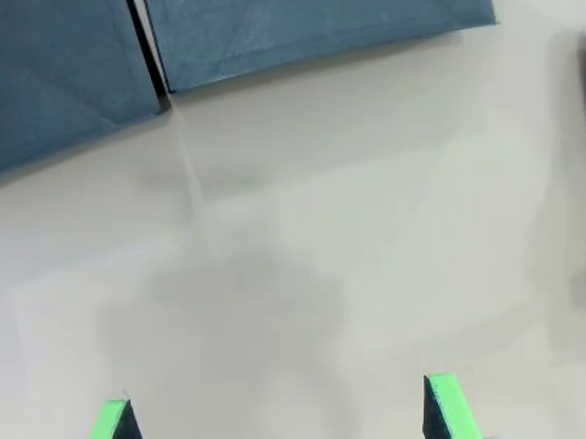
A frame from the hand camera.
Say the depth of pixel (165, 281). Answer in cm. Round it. 35 centimeters
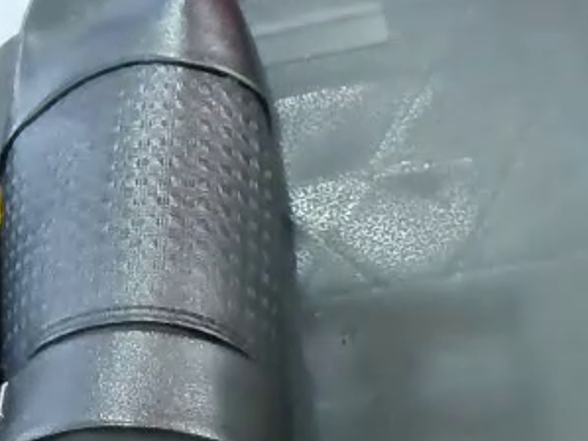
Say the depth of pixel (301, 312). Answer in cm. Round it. 22 centimeters
